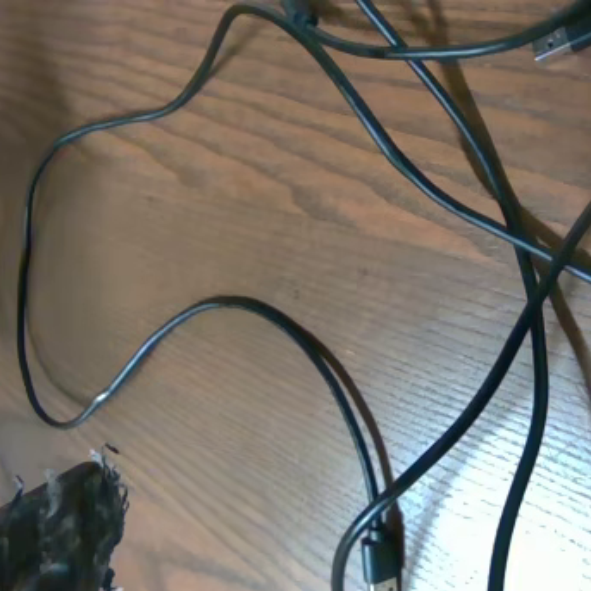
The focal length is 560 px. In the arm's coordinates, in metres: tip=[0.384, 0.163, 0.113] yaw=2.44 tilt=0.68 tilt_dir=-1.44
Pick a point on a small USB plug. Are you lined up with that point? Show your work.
Small USB plug: at (381, 560)
Going straight down, the gripper lands at: (554, 409)
Gap right in the picture ~ -0.068 m
Gap up in the picture ~ -0.068 m
Picture right, in the arm's axes = (cos(yaw), sin(yaw)) = (cos(2.44), sin(2.44)) = (-0.764, 0.645)
Picture up, in the arm's axes = (-sin(yaw), cos(yaw)) = (-0.645, -0.764)
Move = gap right * picture right + gap up * picture up = -0.068 * (-0.764, 0.645) + (-0.068) * (-0.645, -0.764) = (0.096, 0.008) m
Goal = tip + move = (0.384, 0.163) + (0.096, 0.008) = (0.480, 0.171) m
Distance to move = sqrt(0.096**2 + 0.008**2) = 0.096 m
Lined up (within 0.02 m)? 0.096 >= 0.02, so no
